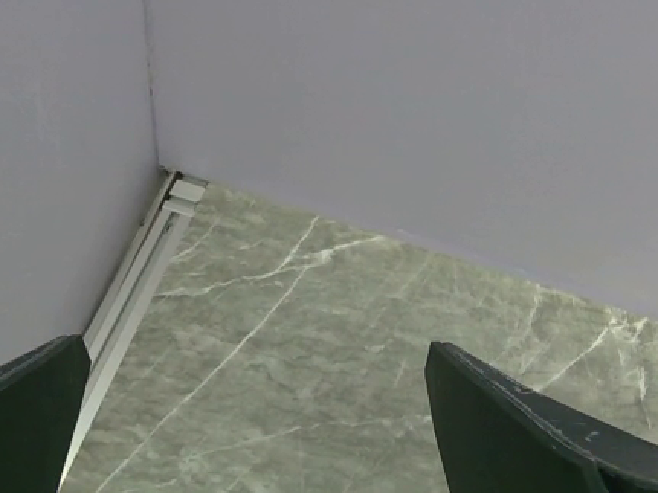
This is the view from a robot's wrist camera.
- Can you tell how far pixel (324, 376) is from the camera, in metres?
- approximately 0.506 m
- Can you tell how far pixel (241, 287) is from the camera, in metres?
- approximately 0.540 m
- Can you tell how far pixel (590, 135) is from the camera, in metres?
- approximately 0.467 m
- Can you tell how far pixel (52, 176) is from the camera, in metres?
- approximately 0.400 m
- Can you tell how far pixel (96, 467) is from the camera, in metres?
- approximately 0.432 m
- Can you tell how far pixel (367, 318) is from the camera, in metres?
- approximately 0.545 m
